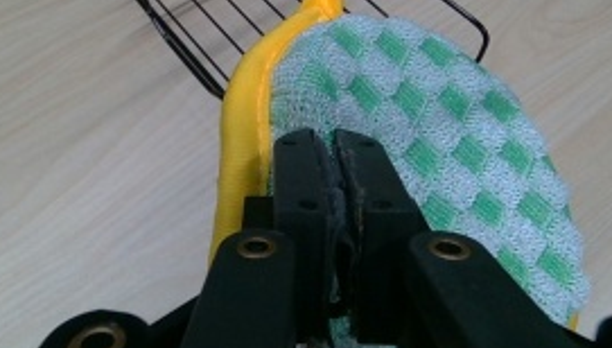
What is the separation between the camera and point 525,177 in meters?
0.147

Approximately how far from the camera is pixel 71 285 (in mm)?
266

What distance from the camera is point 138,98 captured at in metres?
0.314

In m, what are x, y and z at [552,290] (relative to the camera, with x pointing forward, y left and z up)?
(0.129, -0.062, -0.029)

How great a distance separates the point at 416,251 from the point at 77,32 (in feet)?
1.098

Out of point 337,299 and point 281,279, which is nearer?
point 281,279

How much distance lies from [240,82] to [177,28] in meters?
0.220

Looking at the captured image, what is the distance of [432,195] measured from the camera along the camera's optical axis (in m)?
0.135

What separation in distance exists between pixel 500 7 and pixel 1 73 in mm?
351

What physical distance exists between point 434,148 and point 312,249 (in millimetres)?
76

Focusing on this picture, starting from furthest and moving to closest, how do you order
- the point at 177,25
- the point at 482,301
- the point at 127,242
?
the point at 177,25 > the point at 127,242 > the point at 482,301

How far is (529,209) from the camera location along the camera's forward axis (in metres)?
0.141

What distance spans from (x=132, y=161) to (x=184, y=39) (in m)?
0.095

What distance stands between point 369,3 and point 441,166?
238 millimetres

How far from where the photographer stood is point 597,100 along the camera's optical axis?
1.048 ft

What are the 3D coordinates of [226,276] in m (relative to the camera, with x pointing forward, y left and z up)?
(0.067, 0.011, -0.014)

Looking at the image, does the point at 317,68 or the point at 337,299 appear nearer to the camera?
the point at 337,299

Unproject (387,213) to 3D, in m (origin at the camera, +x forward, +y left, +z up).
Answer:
(0.081, -0.013, -0.006)

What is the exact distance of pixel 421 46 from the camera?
0.163m

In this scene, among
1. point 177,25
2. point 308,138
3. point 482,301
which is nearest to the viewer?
point 482,301

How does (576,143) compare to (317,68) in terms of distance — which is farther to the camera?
(576,143)

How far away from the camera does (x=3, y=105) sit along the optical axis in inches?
12.22

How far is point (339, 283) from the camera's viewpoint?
8.9 centimetres
